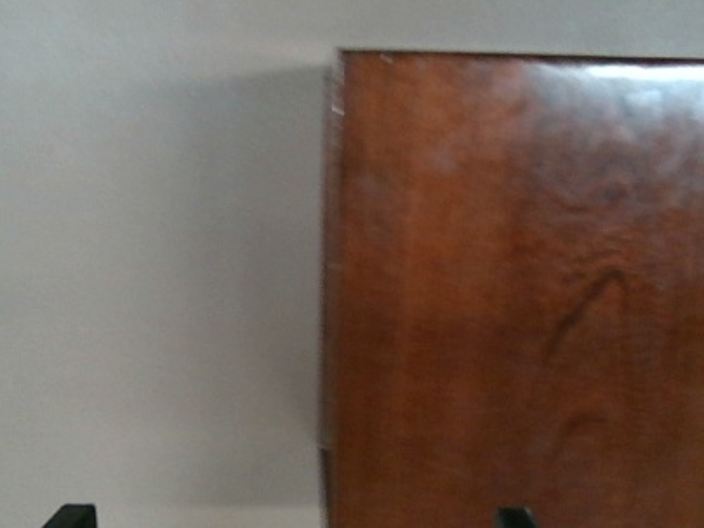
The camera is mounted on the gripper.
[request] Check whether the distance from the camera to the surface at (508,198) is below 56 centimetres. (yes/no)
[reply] yes
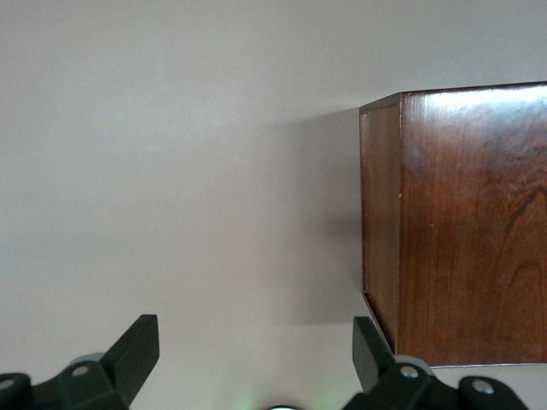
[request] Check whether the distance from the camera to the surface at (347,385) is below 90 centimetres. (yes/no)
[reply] yes
